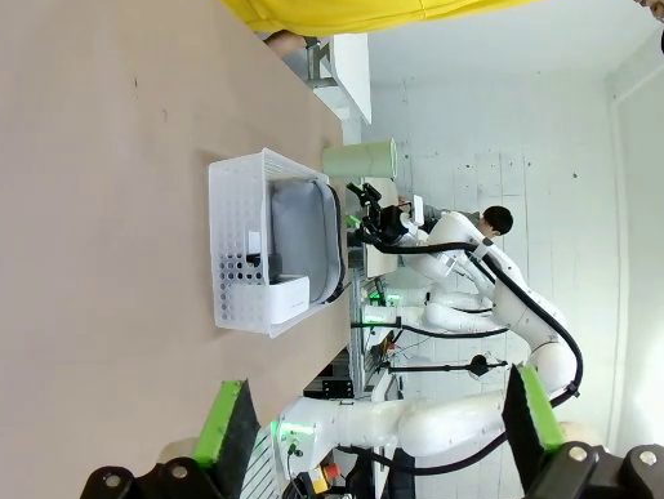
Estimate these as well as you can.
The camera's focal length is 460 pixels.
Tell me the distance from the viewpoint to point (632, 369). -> It's roughly 315.9 cm from the lens.
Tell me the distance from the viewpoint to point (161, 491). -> It's roughly 8.8 cm from the lens.
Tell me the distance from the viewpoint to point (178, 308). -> It's roughly 46.8 cm from the lens.
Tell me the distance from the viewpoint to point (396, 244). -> It's roughly 113.0 cm from the lens.
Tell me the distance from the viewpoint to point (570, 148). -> It's roughly 361.4 cm from the lens.
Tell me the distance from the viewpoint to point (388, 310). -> It's roughly 264.8 cm from the lens.
